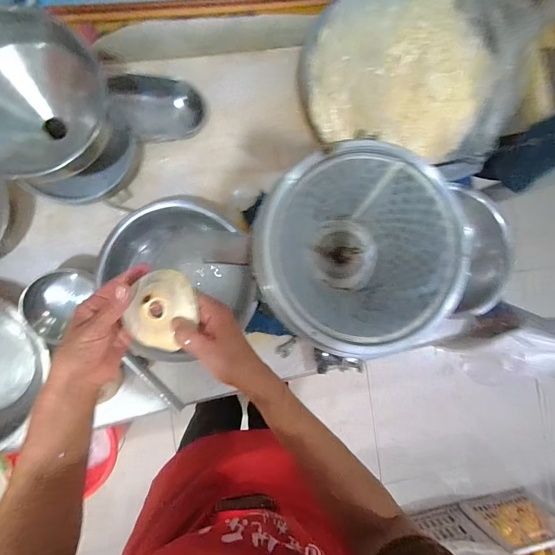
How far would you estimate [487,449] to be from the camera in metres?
1.479

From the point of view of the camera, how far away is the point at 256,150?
29.96 inches

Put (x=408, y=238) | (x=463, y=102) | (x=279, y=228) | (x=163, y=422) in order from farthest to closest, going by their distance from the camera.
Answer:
1. (x=163, y=422)
2. (x=463, y=102)
3. (x=408, y=238)
4. (x=279, y=228)

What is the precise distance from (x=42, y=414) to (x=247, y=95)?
732mm

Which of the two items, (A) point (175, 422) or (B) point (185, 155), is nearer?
(B) point (185, 155)

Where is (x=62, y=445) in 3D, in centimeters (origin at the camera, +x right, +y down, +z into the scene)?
(-21.5, 16.9, 31.6)

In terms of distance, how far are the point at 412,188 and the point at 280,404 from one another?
288 millimetres

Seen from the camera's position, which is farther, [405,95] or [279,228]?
[405,95]

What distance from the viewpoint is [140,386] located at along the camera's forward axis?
28.30 inches

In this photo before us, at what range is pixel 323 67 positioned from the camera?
0.629 meters

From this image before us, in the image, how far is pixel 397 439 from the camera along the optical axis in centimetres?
146.3

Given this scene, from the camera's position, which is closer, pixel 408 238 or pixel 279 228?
pixel 279 228

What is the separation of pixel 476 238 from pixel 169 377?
80.0 cm

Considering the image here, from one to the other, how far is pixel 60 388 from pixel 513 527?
1816 millimetres

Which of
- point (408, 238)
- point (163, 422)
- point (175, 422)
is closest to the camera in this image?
point (408, 238)

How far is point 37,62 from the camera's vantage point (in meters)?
0.499

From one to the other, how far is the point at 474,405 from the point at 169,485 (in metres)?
1.370

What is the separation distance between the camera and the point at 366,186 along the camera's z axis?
0.386m

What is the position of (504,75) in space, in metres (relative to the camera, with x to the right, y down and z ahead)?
(0.469, -0.417, 0.651)

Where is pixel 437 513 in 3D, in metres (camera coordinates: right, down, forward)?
(0.686, 1.010, 1.348)

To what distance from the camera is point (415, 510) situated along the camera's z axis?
4.676ft

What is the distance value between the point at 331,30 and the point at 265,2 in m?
0.204

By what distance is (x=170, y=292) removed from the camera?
0.355m
